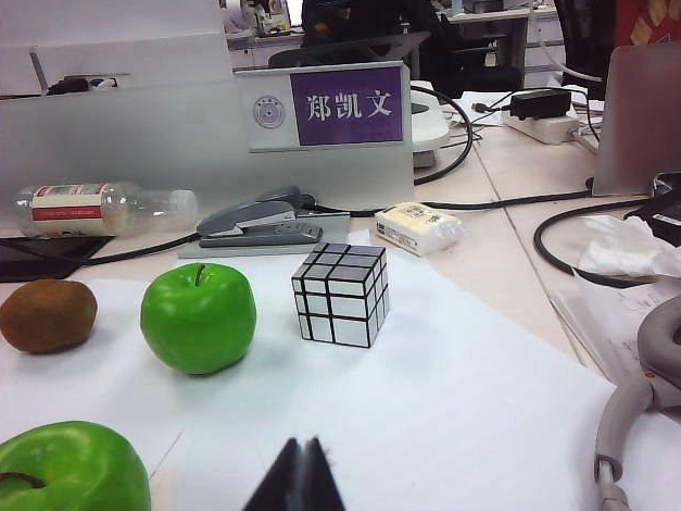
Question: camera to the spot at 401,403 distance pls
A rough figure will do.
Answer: 32 centimetres.

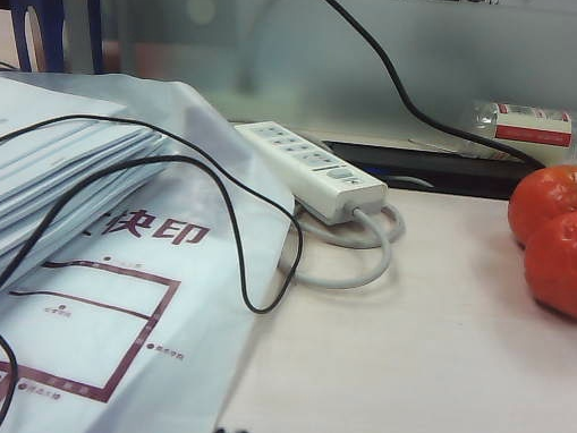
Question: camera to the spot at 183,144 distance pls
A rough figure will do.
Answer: 44 centimetres.

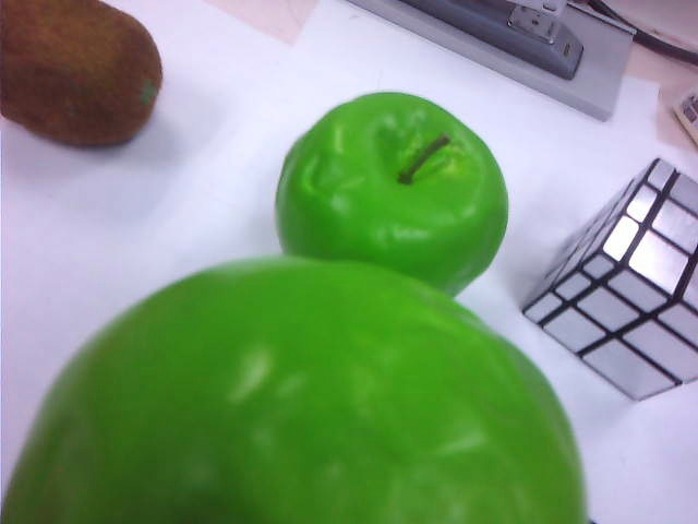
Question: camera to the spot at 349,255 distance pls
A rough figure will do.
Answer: 15 centimetres.

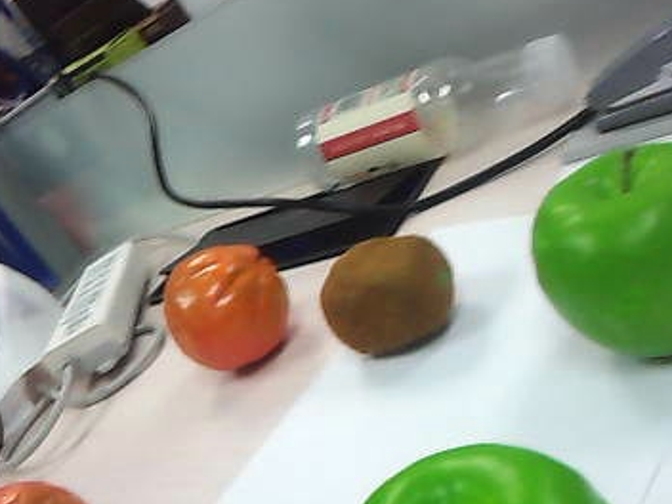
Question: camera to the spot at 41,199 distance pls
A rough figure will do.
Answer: 95 centimetres.

